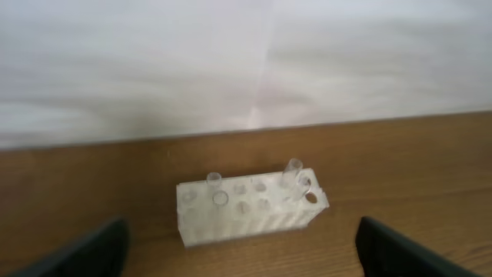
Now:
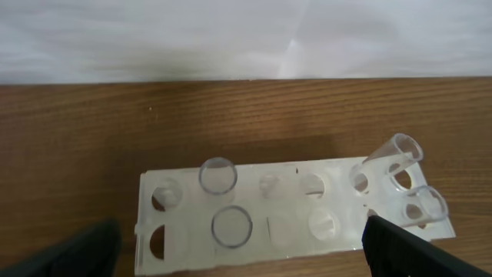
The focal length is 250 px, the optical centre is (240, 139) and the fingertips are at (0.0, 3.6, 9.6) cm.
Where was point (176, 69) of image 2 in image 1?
[182, 128]
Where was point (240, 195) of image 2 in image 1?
[225, 192]
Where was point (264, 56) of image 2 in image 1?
[237, 117]
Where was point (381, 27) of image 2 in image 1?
[303, 97]
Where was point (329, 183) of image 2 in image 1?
[268, 185]
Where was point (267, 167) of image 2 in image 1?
[237, 178]
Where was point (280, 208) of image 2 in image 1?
[244, 198]
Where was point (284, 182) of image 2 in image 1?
[246, 186]
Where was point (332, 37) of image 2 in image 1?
[276, 104]
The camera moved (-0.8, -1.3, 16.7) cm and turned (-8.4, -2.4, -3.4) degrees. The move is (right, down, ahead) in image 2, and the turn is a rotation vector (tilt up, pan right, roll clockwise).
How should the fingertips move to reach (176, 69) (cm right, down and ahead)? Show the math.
In image 1: (182, 128)
Lens distortion: small
Corrected for the turn = (182, 128) rotated by (8.4, 2.4, 3.4) degrees = (194, 88)
Parallax in y = 88 − 69 = 19 px
Pixels from centre = 88 − 139 = -51 px
Depth = (focal length × move down − pixels from centre × move ahead) / parallax = (250 × (-1.3) − (-51) × 16.7) / 19 = (-325 − (-851.7)) / 19 = 526.7 / 19 = 27.7 cm
Right of the camera = (x − centre x) × depth / focal length = (176 − 240) × 27.7 / 250 = -7.1 cm
Down from the camera = (y − centre y) × depth / focal length = (69 − 139) × 27.7 / 250 = -7.8 cm
Offset = (right, down, depth) − fingertips = (-7.1, -7.8, 27.7) − (0.0, 3.6, 9.6) = (-7.1, -11.4, 18.1) cm
Is that point where the fingertips would close? no
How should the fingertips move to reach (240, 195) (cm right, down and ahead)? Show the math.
In image 1: (225, 192)
Lens distortion: small
Corrected for the turn = (225, 192) rotated by (8.4, 2.4, 3.4) degrees = (234, 154)
Parallax in y = 154 − 195 = -41 px
Pixels from centre = 154 − 139 = 15 px
Depth = (focal length × move down − pixels from centre × move ahead) / parallax = (250 × (-1.3) − 15 × 16.7) / (-41) = (-325 − 250.5) / (-41) = -575.5 / (-41) = 14.0 cm
Right of the camera = (x − centre x) × depth / focal length = (240 − 240) × 14.0 / 250 = 0.0 cm
Down from the camera = (y − centre y) × depth / focal length = (195 − 139) × 14.0 / 250 = 3.1 cm
Offset = (right, down, depth) − fingertips = (0.0, 3.1, 14.0) − (0.0, 3.6, 9.6) = (0.0, -0.5, 4.4) cm
Is that point where the fingertips would close? no
